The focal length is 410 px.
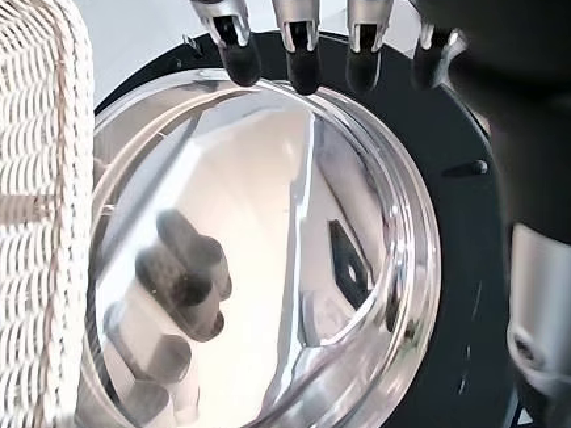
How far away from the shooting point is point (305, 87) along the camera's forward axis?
0.171 m

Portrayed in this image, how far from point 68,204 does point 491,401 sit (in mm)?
292

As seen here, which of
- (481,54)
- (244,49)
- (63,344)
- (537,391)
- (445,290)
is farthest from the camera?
(445,290)

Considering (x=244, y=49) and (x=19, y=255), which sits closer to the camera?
(x=244, y=49)

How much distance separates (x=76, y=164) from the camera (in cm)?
26.4

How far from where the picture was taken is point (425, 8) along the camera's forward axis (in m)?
0.061

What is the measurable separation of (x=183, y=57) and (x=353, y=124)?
20.4 cm

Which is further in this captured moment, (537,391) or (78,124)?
(78,124)

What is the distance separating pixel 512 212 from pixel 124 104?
0.396 metres

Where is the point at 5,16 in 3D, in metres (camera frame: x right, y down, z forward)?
(-0.186, -0.133, 0.283)

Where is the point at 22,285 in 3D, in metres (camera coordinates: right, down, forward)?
(-0.150, 0.041, 0.250)

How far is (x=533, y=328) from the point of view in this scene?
0.076 m

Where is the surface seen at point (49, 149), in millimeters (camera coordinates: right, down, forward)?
(-146, -41, 266)

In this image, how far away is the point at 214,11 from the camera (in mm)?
126

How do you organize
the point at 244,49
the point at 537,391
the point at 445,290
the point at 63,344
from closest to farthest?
the point at 537,391 < the point at 244,49 < the point at 63,344 < the point at 445,290

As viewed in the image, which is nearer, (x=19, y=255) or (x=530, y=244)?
(x=530, y=244)

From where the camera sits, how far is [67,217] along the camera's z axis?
25.6 centimetres

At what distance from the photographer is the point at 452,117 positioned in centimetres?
33.3

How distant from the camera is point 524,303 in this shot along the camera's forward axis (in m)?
0.075

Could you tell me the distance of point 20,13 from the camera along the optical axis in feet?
0.932

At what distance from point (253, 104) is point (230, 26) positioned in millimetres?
258

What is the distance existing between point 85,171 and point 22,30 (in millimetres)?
113

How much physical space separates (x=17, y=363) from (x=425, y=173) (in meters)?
0.295
